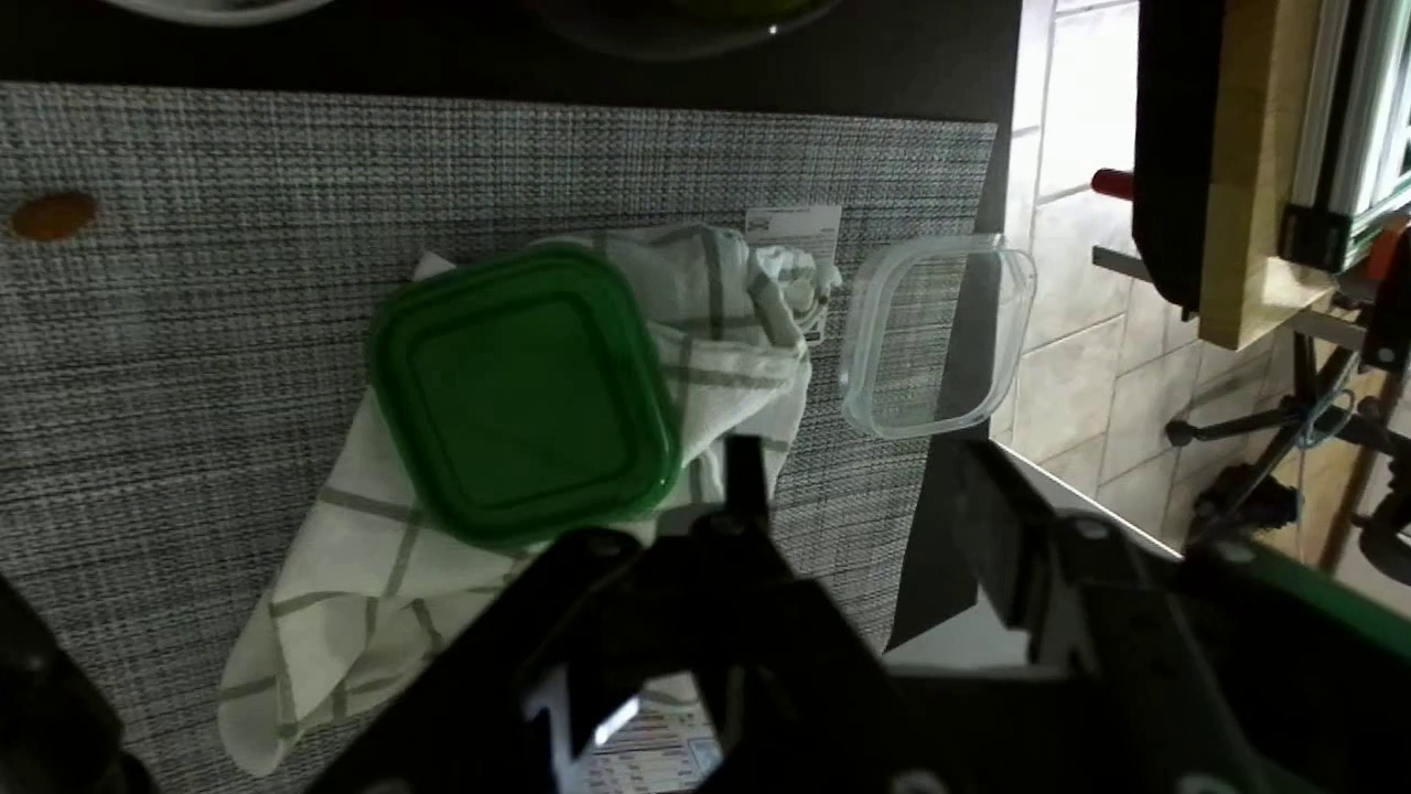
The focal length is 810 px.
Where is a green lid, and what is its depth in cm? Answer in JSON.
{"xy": [524, 392], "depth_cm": 22.9}
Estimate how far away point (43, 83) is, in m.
0.203
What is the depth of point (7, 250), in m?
0.213
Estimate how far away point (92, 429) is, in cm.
23.8
